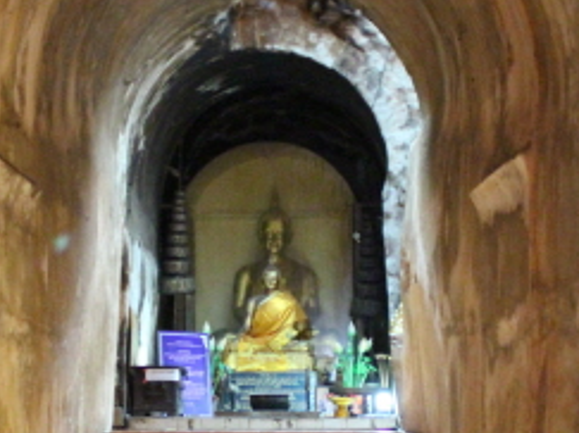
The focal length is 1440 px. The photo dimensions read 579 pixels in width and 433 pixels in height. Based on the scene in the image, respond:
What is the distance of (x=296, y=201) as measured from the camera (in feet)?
63.5

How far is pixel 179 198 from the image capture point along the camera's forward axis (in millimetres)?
17935

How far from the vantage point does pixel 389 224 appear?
12.8 meters

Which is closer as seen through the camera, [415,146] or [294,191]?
[415,146]

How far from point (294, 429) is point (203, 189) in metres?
8.28

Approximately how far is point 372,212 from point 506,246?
11948 mm

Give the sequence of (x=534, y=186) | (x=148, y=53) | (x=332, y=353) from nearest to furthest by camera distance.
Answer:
1. (x=534, y=186)
2. (x=148, y=53)
3. (x=332, y=353)

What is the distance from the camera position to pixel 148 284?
51.7ft

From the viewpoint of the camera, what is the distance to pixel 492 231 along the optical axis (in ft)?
22.7

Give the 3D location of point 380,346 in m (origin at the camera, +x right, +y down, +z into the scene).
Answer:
(1.16, 1.66, 18.35)

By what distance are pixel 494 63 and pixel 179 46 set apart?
4.87m

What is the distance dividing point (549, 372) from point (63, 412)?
3602 millimetres

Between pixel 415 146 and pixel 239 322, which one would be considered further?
pixel 239 322

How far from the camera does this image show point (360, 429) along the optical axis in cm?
1116

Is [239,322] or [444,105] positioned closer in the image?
[444,105]

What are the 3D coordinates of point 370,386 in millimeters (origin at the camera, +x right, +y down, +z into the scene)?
(900, 1891, 15925)

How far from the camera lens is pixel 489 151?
7003 mm

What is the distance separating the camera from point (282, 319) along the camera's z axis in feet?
57.5

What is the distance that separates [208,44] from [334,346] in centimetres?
746

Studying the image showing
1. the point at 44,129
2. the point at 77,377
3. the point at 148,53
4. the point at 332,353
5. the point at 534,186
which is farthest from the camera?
the point at 332,353

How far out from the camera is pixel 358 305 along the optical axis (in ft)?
61.0

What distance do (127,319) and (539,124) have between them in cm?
765

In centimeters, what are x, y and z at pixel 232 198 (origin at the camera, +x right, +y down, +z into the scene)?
(-76, -23, 1924)
